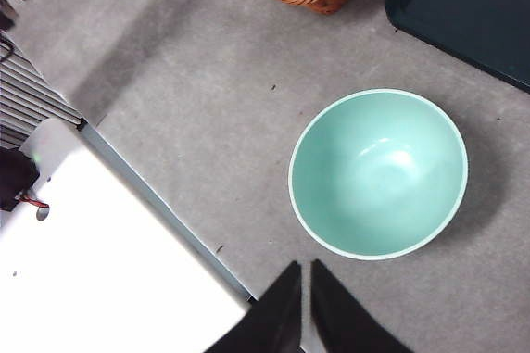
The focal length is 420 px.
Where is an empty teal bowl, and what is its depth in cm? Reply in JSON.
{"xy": [379, 174], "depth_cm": 33.3}
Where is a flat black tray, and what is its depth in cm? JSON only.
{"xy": [504, 18], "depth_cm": 33.2}
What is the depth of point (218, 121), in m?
0.411
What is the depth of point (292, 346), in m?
0.097
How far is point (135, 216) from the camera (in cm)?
41.1
